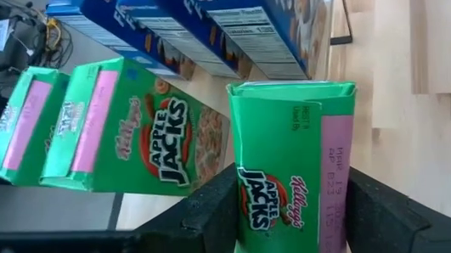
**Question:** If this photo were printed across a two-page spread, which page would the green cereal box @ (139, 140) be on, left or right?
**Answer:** Left.

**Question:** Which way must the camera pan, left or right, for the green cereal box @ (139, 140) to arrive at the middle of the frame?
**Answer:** Left.

